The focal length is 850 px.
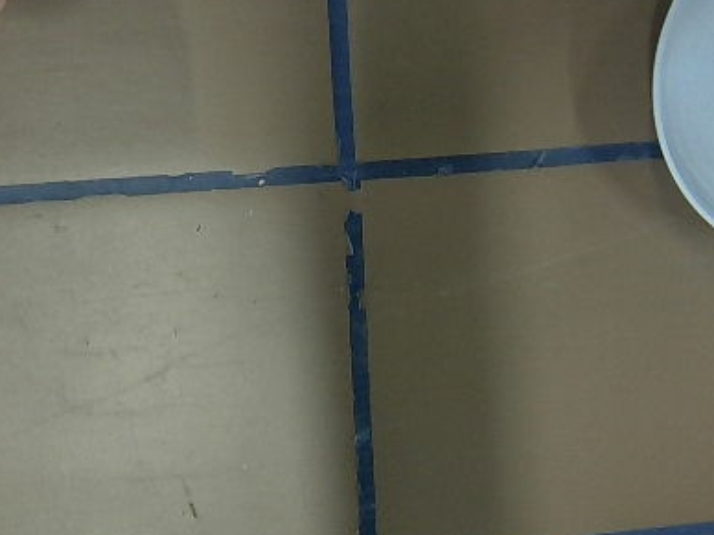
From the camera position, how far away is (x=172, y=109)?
17.81 inches

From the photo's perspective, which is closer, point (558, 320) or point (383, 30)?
point (383, 30)

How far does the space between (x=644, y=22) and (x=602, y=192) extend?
0.310ft

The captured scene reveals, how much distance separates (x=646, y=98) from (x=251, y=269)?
240 millimetres

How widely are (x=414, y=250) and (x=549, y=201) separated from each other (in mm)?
81

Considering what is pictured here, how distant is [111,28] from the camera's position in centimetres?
44.0

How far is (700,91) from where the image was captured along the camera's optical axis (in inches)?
18.75

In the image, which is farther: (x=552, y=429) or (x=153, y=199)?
(x=552, y=429)

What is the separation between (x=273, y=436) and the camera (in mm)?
498

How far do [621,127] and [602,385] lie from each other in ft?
0.497

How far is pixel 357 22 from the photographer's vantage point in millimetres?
453

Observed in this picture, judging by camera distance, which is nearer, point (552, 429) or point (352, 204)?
point (352, 204)

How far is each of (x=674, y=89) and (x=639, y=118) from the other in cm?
2.4

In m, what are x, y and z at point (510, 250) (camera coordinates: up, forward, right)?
(0.010, 0.489, 0.087)

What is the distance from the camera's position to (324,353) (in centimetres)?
49.1

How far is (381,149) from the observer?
469 mm

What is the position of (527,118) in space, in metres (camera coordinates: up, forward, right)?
(0.083, 0.473, 0.094)

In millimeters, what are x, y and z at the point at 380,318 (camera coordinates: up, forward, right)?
(-30, 490, 13)

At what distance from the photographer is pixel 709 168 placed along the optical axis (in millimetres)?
485

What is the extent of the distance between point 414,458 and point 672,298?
178 millimetres

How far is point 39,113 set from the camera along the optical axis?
0.445 meters
